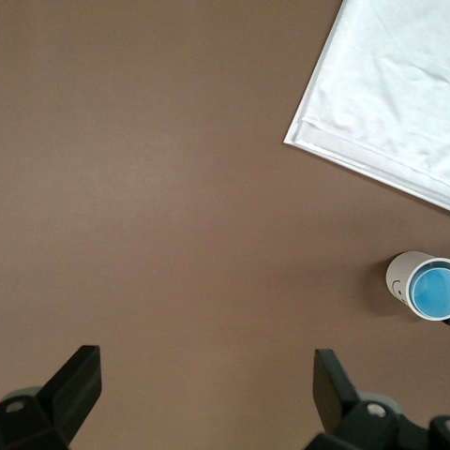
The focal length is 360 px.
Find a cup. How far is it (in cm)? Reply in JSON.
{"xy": [430, 283], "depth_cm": 54.3}
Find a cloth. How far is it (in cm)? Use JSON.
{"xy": [413, 102], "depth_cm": 58.6}
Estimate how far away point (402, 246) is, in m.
0.612
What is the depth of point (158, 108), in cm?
59.4
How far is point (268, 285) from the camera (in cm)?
62.1
